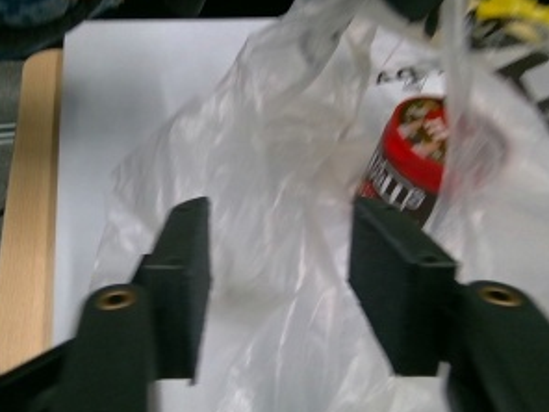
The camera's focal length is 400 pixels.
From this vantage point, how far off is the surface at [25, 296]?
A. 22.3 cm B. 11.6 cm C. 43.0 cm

A. 22.3 cm

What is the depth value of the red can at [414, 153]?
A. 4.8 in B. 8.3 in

B. 8.3 in

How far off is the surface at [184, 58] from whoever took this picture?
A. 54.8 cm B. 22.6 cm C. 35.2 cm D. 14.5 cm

C. 35.2 cm

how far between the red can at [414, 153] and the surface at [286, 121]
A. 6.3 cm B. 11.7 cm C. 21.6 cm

B. 11.7 cm

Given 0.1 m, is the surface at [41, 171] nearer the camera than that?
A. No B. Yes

A. No

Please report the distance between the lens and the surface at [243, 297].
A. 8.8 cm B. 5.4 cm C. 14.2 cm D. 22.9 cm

D. 22.9 cm

